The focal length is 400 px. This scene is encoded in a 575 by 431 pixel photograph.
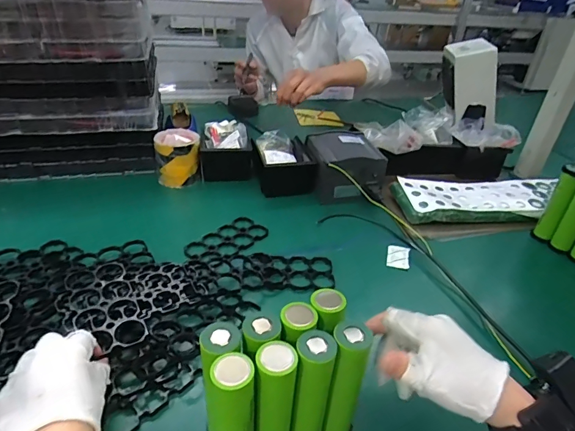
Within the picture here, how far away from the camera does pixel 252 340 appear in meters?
0.328

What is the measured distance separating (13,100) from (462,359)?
0.810 meters

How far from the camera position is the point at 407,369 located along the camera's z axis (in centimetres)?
32.0

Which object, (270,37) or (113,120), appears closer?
(113,120)

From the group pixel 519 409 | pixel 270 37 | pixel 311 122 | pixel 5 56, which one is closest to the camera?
pixel 519 409

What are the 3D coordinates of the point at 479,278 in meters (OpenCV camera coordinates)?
(0.321, 0.105, 0.664)

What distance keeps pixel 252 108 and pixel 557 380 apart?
3.302 feet

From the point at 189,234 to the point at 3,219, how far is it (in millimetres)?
313

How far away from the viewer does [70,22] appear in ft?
2.181

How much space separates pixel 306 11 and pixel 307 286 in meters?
0.984

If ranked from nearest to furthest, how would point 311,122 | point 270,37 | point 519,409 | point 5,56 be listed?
point 519,409 → point 5,56 → point 311,122 → point 270,37

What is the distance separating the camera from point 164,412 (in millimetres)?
412

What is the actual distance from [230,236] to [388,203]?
32.1 centimetres

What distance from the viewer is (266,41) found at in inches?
52.73

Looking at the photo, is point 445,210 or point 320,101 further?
point 320,101

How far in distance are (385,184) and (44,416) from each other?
0.657 meters

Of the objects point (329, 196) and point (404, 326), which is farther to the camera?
point (329, 196)

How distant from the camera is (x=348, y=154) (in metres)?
0.743

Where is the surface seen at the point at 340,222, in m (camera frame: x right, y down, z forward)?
(0.094, 0.013, 0.713)

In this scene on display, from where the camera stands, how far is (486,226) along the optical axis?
2.296 feet

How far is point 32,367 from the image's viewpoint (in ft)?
1.168

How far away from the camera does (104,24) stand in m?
0.683

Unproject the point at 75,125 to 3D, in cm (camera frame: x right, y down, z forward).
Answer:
(-40.2, -17.1, 75.2)
